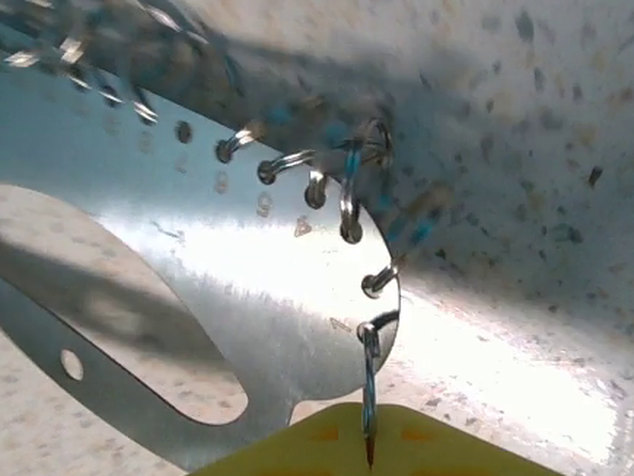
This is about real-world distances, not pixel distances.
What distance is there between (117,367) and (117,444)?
29mm

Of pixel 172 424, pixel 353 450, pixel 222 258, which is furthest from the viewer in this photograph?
pixel 172 424

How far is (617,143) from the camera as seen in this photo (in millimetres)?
96

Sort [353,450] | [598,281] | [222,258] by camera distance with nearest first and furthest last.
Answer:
1. [353,450]
2. [598,281]
3. [222,258]

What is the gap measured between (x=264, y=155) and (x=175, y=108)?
0.076 feet

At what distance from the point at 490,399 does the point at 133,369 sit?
9.4 centimetres

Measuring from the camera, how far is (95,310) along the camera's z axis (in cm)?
15.8

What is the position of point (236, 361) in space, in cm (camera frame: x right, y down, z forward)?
(-1.8, 2.9, 13.5)

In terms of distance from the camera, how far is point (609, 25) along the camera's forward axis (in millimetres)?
91

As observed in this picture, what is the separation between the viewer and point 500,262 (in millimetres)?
110

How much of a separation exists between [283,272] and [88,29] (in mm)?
72

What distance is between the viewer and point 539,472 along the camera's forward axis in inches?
2.60

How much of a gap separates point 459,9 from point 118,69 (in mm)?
78

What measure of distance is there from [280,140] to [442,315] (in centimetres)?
5.0

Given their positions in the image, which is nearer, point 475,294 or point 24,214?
point 475,294

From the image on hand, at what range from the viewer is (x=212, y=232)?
4.92 inches

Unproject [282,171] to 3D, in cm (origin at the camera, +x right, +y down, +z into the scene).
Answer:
(-0.7, -1.3, 11.3)

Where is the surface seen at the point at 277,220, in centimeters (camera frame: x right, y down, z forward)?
(-0.8, -0.4, 11.7)

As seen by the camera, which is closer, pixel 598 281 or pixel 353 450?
pixel 353 450

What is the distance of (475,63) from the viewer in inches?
3.99

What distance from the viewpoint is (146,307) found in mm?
150

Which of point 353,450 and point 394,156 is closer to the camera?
point 353,450

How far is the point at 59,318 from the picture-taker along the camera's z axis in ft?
0.537
